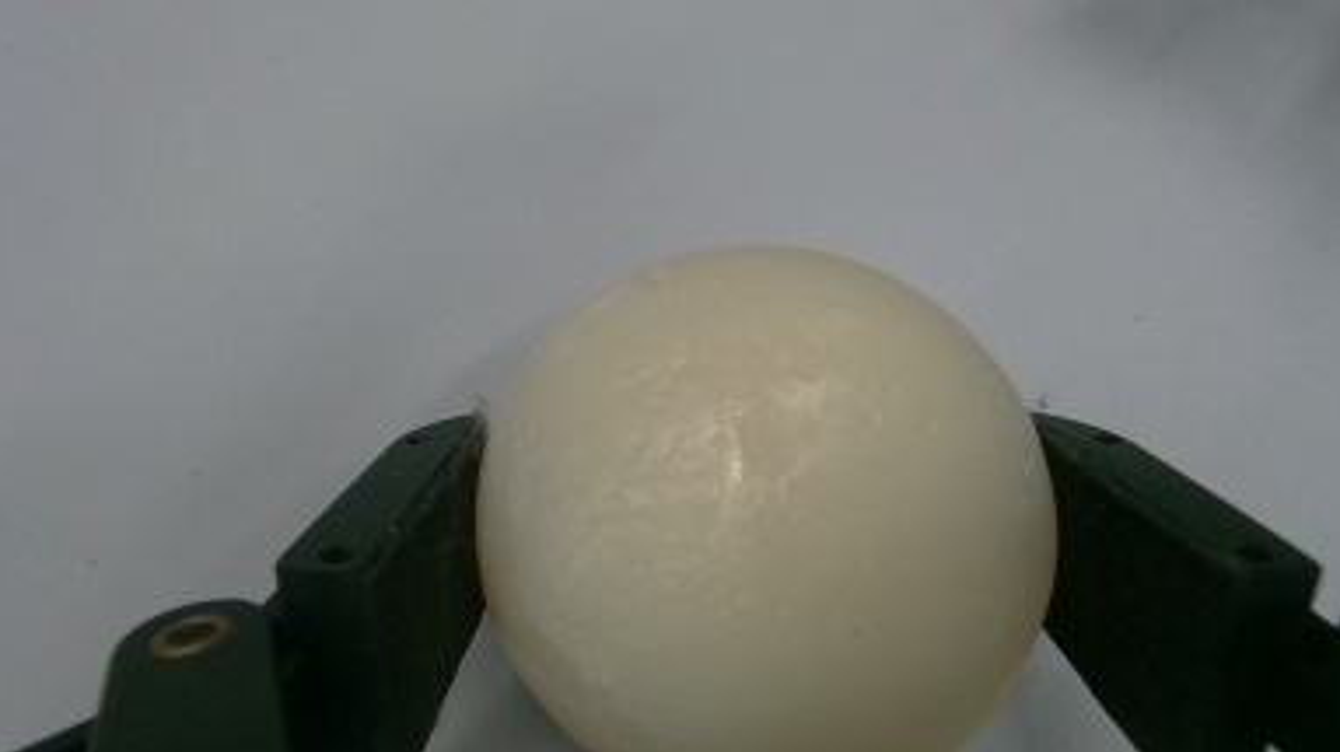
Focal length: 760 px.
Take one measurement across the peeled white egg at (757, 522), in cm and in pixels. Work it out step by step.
Actual size: about 6.1 cm
Edge pixels: (561, 327), (967, 732)
Apparent size = sqrt((967 - 561)^2 + (732 - 327)^2) = 573 px
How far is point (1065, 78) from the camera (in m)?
0.154
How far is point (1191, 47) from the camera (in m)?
0.158
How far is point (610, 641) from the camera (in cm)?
7.2
